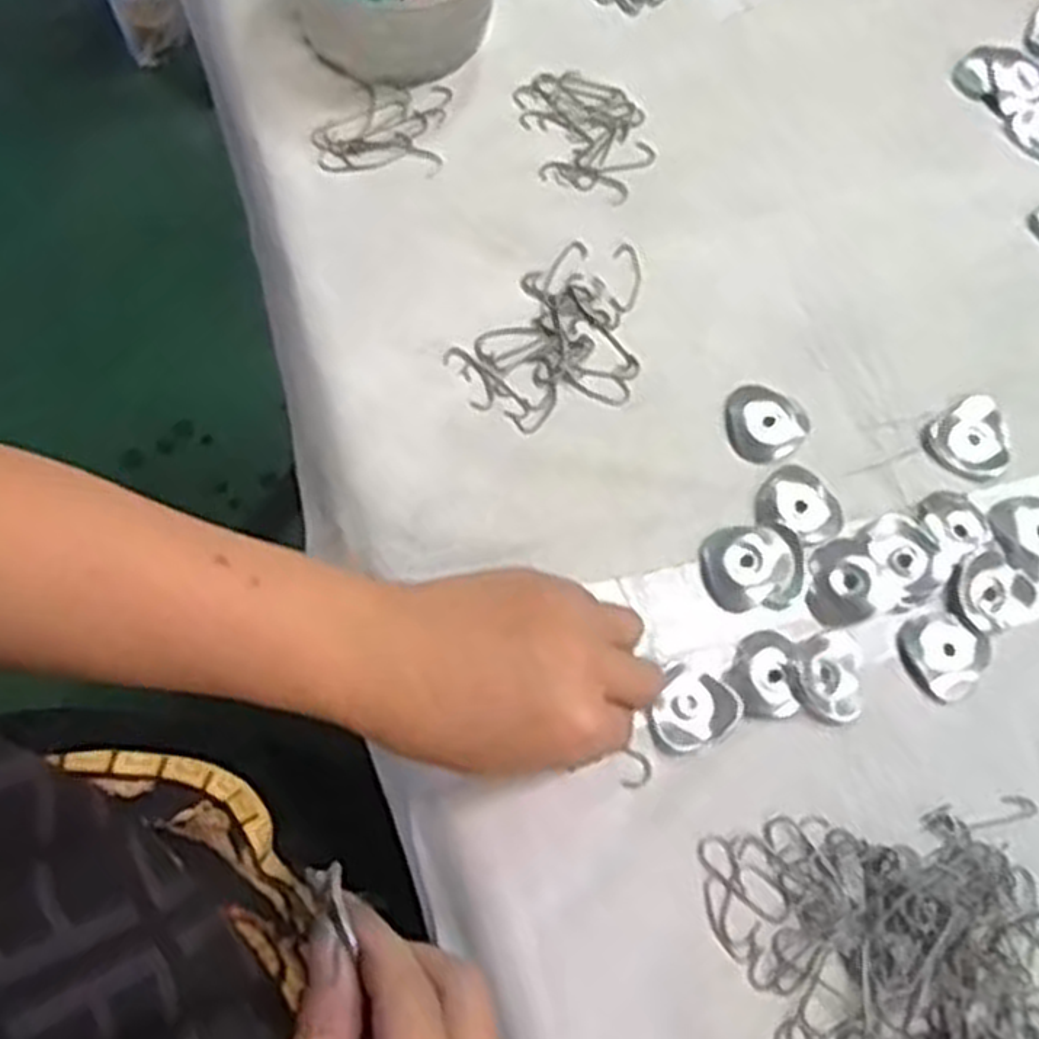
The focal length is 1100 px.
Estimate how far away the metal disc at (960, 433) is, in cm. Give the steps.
Edge pixels: (920, 438), (1009, 438)
Real span ≈ 4.0 cm
Apparent span = 1009 − 920 = 89 px
Distance from the camera = focal length × real span ÷ apparent span = 1100 × 4.0 ÷ 89 = 49.4 cm
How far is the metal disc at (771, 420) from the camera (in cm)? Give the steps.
Edge pixels: (723, 425), (809, 425)
Real span ≈ 3.9 cm
Apparent span = 809 − 723 = 86 px
Distance from the camera = focal length × real span ÷ apparent span = 1100 × 3.9 ÷ 86 = 49.9 cm
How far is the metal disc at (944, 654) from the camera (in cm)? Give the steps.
Edge pixels: (900, 629), (978, 680)
Real span ≈ 4.0 cm
Apparent span = √((978 − 900)² + (680 − 629)²) = 93 px
Distance from the camera = focal length × real span ÷ apparent span = 1100 × 4.0 ÷ 93 = 47.3 cm
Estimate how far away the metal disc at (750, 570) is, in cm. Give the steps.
Edge pixels: (698, 570), (803, 570)
Real span ≈ 4.5 cm
Apparent span = 803 − 698 = 105 px
Distance from the camera = focal length × real span ÷ apparent span = 1100 × 4.5 ÷ 105 = 47.1 cm
